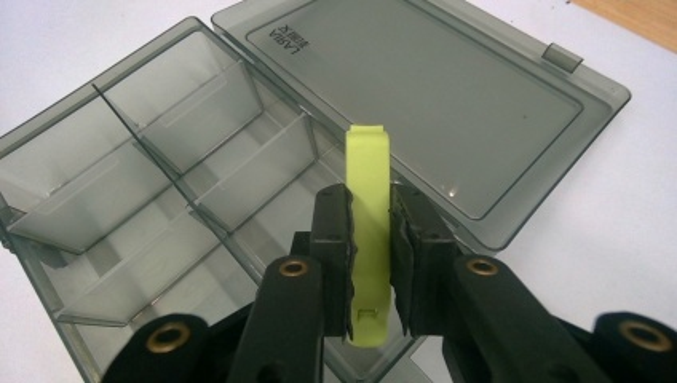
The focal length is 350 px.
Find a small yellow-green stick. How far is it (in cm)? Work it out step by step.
Pixel: (368, 144)
Edge pixels: (367, 126), (370, 346)
Apparent size = √((370 − 367)² + (346 − 126)²) = 220 px
Actual size ≈ 5.8 cm
Depth = focal length × actual size / apparent size = 350 × 5.8 / 220 = 9.2 cm
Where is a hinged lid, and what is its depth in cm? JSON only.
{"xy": [489, 106], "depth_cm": 19.7}
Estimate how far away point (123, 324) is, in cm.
16.2
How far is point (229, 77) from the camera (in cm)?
17.5
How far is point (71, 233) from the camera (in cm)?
16.8
